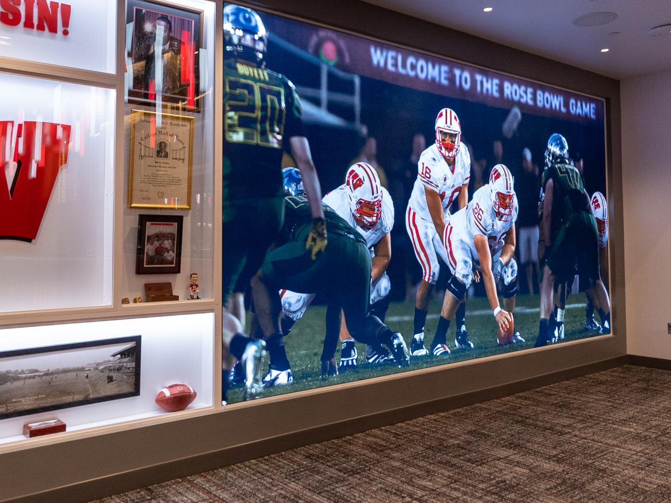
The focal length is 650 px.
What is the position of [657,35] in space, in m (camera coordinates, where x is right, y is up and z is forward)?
(2.73, 1.86, 5.68)

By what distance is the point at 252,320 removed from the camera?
163 inches

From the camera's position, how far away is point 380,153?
196 inches

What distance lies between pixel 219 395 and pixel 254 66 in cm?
207

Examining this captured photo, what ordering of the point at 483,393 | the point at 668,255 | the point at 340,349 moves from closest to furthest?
the point at 340,349 < the point at 483,393 < the point at 668,255

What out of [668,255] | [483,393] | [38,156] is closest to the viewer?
[38,156]

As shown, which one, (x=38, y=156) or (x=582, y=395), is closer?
(x=38, y=156)

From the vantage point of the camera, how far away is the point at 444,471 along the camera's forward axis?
3.94 metres

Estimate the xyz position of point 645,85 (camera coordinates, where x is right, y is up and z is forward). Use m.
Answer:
(3.34, 1.82, 7.24)

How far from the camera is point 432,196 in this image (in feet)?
17.6

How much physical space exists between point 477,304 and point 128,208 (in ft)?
10.9

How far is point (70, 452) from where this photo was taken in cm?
329

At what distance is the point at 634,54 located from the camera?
6343mm

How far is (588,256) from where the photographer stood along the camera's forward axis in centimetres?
699

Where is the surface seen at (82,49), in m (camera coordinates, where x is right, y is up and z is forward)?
(-1.39, 1.10, 3.37)

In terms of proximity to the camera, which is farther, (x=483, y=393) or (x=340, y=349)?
(x=483, y=393)

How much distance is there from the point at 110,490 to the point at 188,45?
254cm

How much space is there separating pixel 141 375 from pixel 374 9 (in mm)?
3120

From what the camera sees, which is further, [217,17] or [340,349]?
[340,349]

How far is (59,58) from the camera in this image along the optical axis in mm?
3281

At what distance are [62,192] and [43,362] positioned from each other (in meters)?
0.89

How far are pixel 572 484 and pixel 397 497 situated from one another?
3.28 ft

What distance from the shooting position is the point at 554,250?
6571mm
